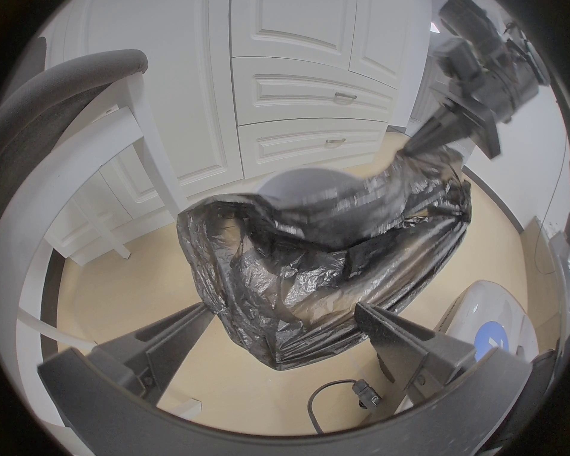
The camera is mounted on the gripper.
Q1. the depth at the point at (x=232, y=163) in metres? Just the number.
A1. 0.451

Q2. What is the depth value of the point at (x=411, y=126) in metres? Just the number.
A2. 1.653

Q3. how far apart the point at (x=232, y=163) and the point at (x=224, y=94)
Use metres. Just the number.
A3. 0.203

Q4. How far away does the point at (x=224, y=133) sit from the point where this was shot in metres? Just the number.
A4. 0.368

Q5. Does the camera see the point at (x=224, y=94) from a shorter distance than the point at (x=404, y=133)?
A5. Yes

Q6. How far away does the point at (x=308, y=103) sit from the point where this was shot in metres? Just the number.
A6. 0.410

